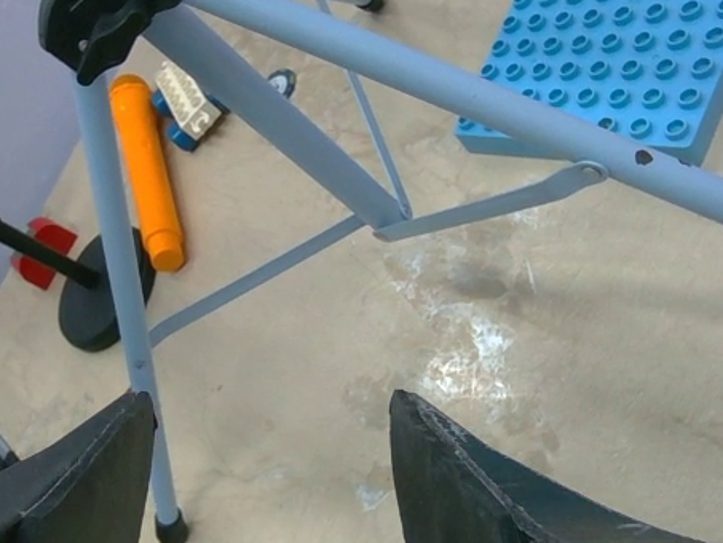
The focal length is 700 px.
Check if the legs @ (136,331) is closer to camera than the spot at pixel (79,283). yes
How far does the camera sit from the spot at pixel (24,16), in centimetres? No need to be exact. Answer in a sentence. It's about 74 cm away.
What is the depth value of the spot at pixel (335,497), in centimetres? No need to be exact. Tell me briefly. Close to 37 cm.
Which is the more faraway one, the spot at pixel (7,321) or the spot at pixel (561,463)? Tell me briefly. Looks like the spot at pixel (7,321).
